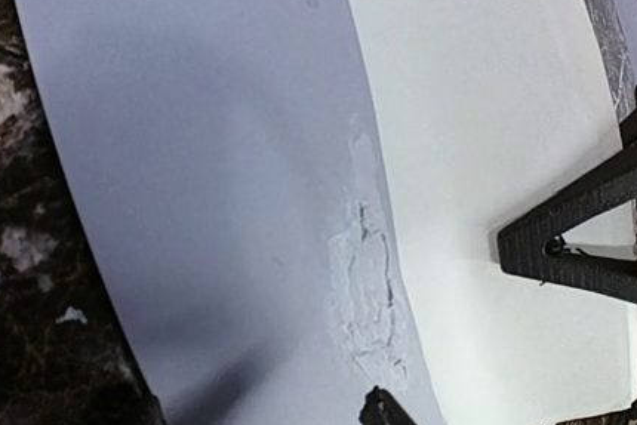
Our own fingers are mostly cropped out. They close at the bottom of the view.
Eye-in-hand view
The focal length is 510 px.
Operator: fingertips to the grey envelope at pixel (194,49), full move in tool frame pls
Robot: You'd move 1.6 centimetres to the left, 6.1 centimetres up and 4.9 centimetres forward.
Operator: In which lateral direction, left or right, does the white sheet at pixel (491,94) sit relative to the gripper?
Robot: The answer is right.
Operator: What distance along the pointing axis separates the jaws from the white sheet at pixel (491,94)?
Robot: About 6.9 centimetres along the axis.
Operator: wrist camera: gripper needs up or down to point at the white sheet at pixel (491,94)?
Robot: That's a move up.
